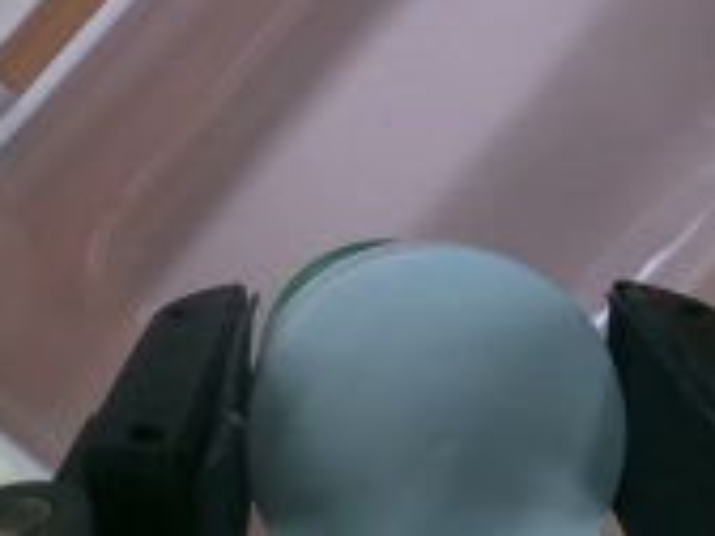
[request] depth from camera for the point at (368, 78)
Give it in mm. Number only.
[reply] 274
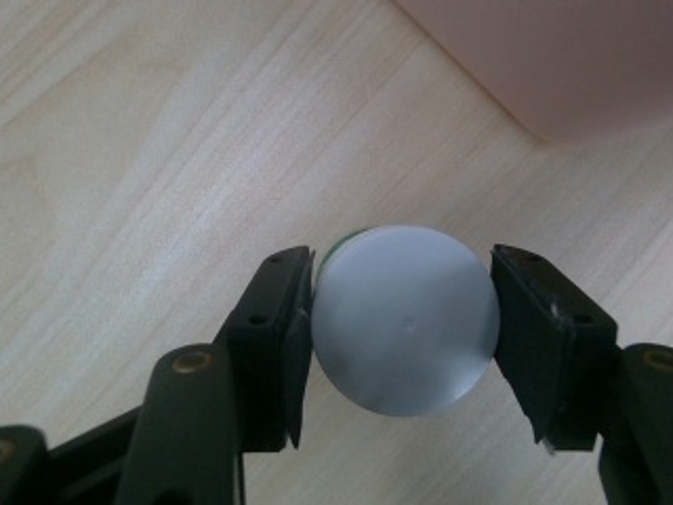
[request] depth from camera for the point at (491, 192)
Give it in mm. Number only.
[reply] 149
